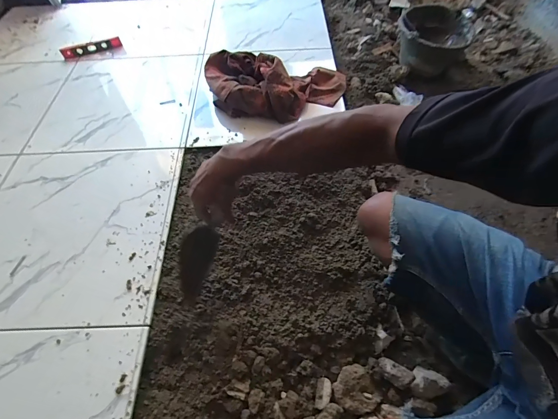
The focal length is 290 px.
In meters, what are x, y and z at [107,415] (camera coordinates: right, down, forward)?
(-0.309, 0.371, 0.526)

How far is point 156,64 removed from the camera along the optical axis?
1.141 metres

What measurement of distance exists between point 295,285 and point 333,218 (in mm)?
200

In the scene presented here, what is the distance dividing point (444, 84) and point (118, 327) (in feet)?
4.325

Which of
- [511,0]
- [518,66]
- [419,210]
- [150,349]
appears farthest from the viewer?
[511,0]

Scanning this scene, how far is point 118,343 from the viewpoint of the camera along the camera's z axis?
1.936ft

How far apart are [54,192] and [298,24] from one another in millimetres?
1143

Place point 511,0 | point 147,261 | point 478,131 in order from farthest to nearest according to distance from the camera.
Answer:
1. point 511,0
2. point 147,261
3. point 478,131

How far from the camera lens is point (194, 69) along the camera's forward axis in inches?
42.50

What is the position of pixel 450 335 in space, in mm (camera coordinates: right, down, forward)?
(295, 216, 501)

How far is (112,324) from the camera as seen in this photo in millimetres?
611

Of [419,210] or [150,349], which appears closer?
[419,210]

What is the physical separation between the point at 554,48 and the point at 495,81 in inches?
11.36

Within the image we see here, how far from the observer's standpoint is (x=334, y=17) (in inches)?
52.38

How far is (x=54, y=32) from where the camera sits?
4.436ft

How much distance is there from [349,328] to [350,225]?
0.247m

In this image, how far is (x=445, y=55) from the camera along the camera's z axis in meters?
1.051

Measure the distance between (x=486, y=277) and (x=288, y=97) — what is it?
0.673 metres

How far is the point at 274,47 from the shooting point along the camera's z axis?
1185 mm

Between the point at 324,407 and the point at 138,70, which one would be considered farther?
the point at 138,70

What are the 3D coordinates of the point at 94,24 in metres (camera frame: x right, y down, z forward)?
(-0.852, -0.857, 1.349)

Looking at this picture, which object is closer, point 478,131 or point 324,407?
point 478,131

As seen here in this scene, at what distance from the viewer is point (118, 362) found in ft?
1.879
